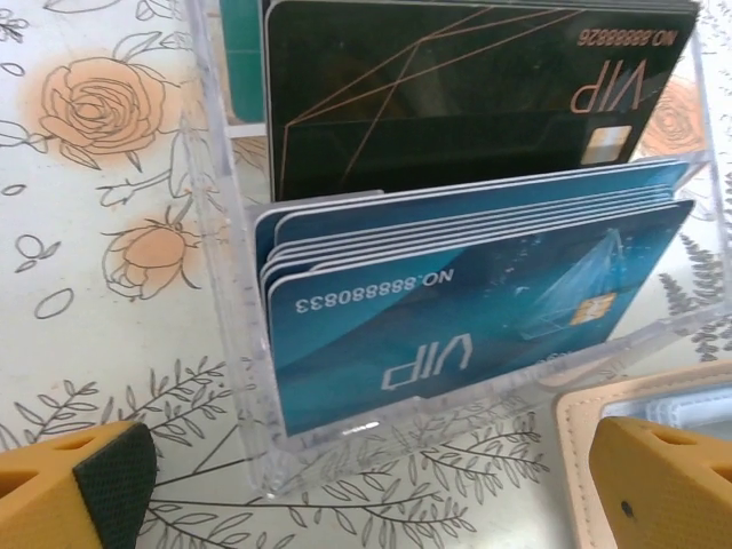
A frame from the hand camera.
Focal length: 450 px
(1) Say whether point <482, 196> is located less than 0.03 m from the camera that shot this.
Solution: no
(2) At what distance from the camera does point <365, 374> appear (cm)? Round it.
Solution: about 9 cm
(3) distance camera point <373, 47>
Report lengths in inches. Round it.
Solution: about 3 in
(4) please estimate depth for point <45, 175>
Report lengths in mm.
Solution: about 102 mm
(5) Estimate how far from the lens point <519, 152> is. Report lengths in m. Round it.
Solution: about 0.09 m
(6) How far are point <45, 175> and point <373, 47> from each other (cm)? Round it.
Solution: about 8 cm
